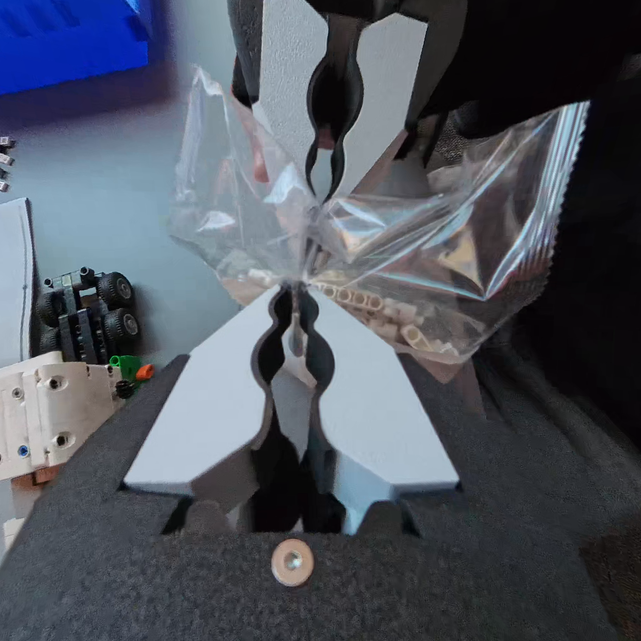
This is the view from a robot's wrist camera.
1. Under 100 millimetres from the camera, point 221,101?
nope
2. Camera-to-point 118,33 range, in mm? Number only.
297
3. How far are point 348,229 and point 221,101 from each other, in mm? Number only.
69
